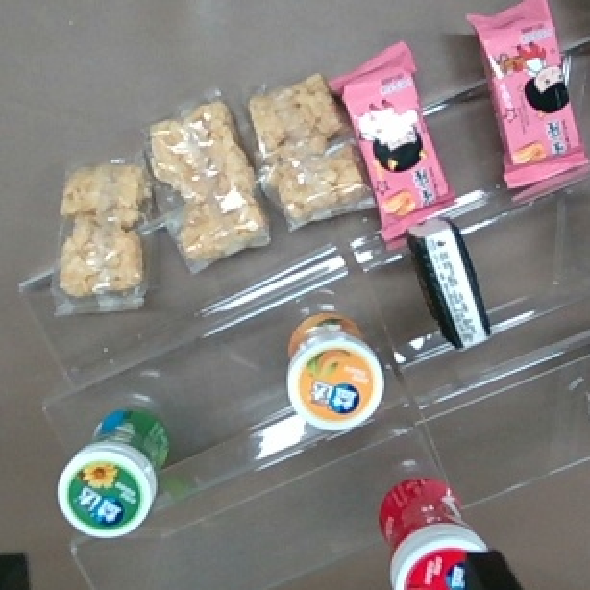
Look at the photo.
the lid @ (106, 487) est. width: 2 inches
